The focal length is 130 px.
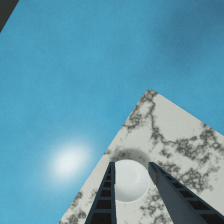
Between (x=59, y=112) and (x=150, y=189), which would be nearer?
(x=59, y=112)

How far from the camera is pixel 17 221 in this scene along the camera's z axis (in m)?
0.27

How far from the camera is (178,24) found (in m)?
0.23

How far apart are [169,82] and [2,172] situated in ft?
1.18

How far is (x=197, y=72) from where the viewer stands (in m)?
0.24

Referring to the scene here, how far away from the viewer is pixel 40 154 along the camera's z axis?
0.831 ft

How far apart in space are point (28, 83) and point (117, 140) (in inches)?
7.55

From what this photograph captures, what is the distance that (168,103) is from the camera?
0.794ft

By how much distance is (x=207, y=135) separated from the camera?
25.1 cm

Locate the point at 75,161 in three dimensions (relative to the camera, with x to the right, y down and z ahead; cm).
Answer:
(-7.0, 9.4, 25.6)

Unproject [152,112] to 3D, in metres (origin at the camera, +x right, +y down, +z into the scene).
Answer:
(0.074, 0.002, 0.244)

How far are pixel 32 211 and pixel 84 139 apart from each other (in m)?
0.19

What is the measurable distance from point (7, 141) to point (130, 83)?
0.26 meters

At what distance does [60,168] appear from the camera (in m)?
0.26

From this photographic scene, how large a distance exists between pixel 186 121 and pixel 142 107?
0.09 meters

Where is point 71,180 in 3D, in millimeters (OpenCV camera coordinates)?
(-78, 135, 261)

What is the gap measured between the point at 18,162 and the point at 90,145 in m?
0.14

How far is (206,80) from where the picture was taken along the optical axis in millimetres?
239

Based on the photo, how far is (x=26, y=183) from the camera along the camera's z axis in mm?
261
